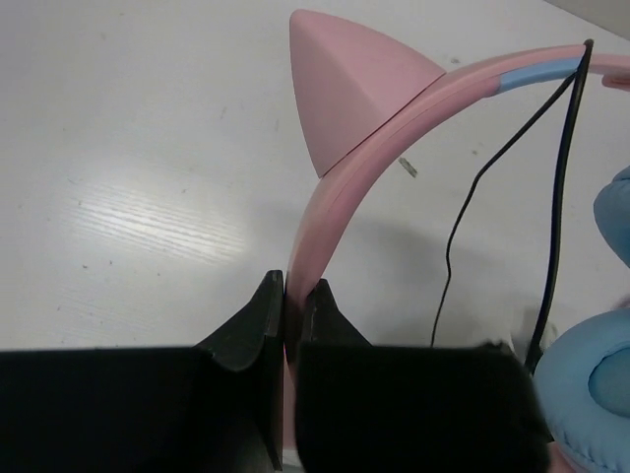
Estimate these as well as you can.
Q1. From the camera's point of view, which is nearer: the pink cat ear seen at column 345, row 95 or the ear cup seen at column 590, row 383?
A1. Pretty sure it's the pink cat ear.

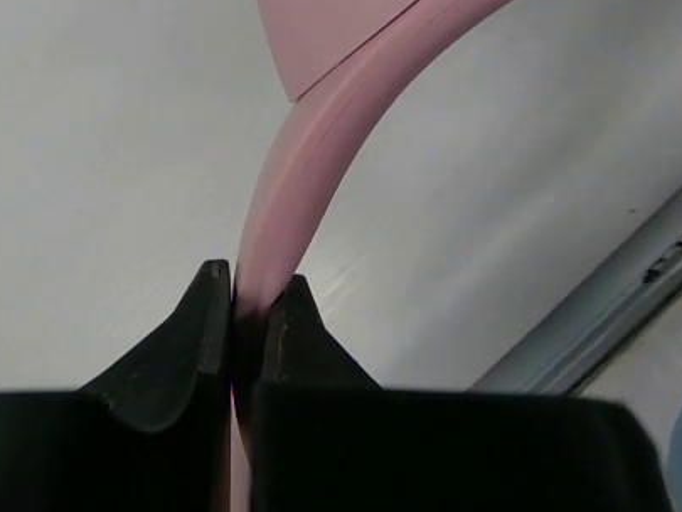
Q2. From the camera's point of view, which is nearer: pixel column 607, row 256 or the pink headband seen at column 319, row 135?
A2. Pretty sure it's the pink headband seen at column 319, row 135.

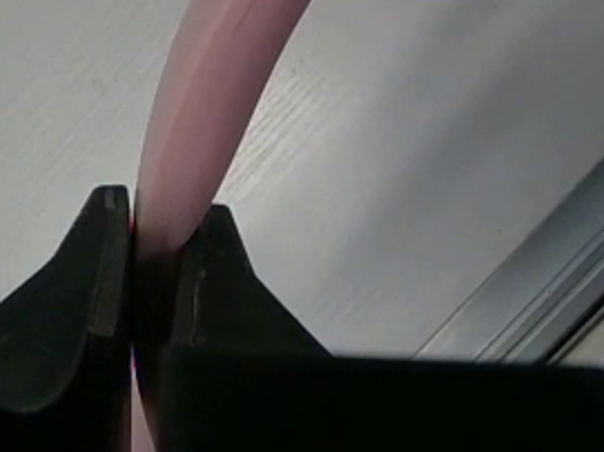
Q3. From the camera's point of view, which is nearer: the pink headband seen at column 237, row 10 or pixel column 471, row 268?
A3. Pretty sure it's the pink headband seen at column 237, row 10.

